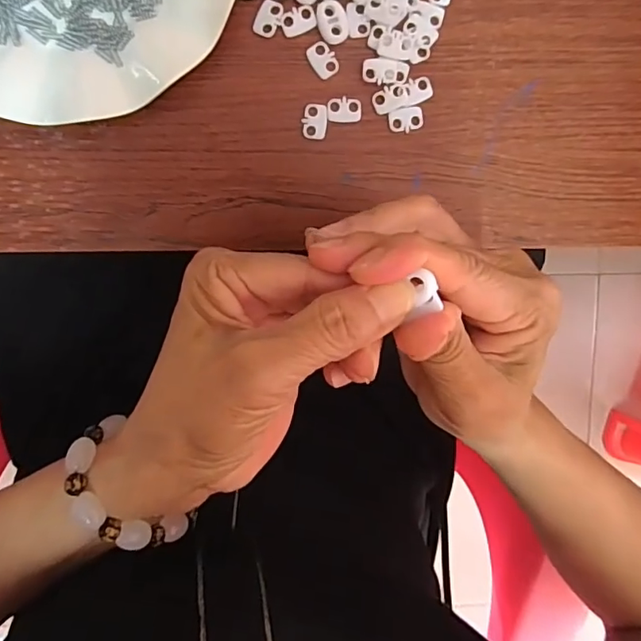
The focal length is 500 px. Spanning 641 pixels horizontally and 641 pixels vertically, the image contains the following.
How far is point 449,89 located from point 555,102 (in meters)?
0.061

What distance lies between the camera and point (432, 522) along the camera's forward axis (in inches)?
19.22

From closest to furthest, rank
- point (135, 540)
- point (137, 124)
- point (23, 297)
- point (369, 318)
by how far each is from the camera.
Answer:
point (369, 318)
point (135, 540)
point (137, 124)
point (23, 297)

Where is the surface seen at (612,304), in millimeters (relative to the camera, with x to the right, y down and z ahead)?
(484, -42, 891)

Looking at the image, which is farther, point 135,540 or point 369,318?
point 135,540

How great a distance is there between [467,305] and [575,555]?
19.8 cm

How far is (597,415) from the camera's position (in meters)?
0.937

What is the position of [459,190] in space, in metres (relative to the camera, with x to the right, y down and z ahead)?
(0.077, -0.077, 0.278)

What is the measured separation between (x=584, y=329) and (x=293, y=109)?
2.663 feet

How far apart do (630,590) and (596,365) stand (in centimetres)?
68.5

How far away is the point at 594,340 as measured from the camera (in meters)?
0.911

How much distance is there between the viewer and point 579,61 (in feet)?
0.882

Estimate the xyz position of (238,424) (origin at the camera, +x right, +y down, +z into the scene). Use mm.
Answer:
(-28, 31, 167)

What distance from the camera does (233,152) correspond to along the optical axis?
257 millimetres

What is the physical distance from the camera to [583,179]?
0.946 feet

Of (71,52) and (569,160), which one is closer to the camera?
(71,52)

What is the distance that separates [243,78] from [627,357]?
2.929 feet

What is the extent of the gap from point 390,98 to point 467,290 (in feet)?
0.430

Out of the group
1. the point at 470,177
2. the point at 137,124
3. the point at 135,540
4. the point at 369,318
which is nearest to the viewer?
the point at 369,318

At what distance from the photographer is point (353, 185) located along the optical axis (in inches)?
10.66

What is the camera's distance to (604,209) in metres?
0.296

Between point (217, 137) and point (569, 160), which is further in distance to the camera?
point (569, 160)

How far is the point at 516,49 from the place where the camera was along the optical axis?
26.2 centimetres
